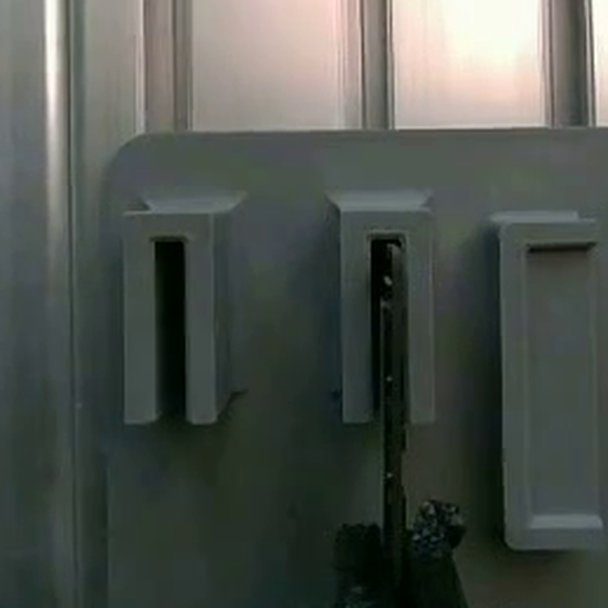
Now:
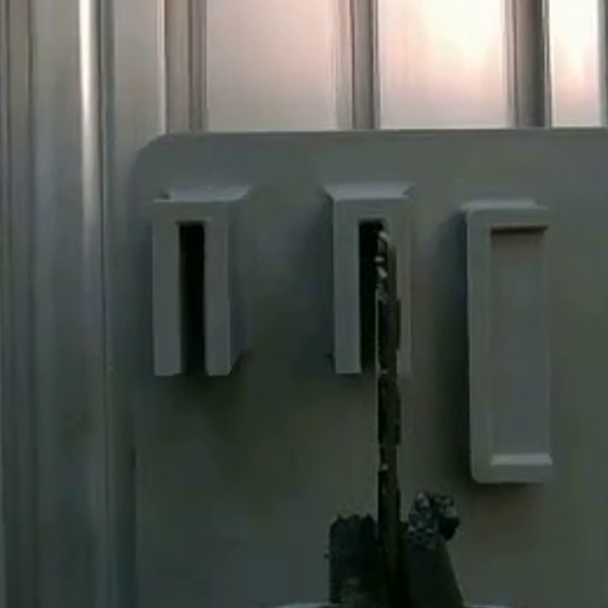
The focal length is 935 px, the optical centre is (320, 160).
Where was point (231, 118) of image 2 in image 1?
[220, 116]
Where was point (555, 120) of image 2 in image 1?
[599, 118]
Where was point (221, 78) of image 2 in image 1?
[210, 69]
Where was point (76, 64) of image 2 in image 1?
[41, 53]
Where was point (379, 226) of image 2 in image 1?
[394, 242]
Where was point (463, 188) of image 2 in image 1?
[494, 198]
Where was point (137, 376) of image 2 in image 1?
[107, 422]
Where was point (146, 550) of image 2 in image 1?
out of view
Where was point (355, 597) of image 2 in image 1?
on the gripper
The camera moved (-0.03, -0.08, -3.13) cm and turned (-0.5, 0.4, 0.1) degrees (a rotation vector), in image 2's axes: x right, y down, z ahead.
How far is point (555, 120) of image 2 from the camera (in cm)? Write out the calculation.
Same point in image 1: (599, 118)
Lens distortion: small
With the camera's turn undone = (599, 118) rotated by (0.5, -0.4, -0.1) degrees = (592, 109)
Parallax in x = 592 − 555 = 37 px
Pixels from centre = 592 − 320 = 272 px
Depth = (focal length × move right − pixels from centre × move ahead) ÷ parallax = (935 × (-0.03) − 272 × (-3.13)) ÷ 37 = (-28.05 − (-851.36)) ÷ 37 = 823.31 ÷ 37 = 22.3 cm
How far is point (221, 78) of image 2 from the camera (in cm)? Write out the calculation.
Same point in image 1: (210, 69)
Lens distortion: small
With the camera's turn undone = (210, 69) rotated by (0.5, -0.4, -0.1) degrees = (203, 61)
Parallax in x = 203 − 221 = -18 px
Pixels from centre = 203 − 320 = -117 px
Depth = (focal length × move right − pixels from centre × move ahead) ÷ parallax = (935 × (-0.03) − (-117) × (-3.13)) ÷ (-18) = (-28.05 − 366.21) ÷ (-18) = -394.26 ÷ (-18) = 21.9 cm
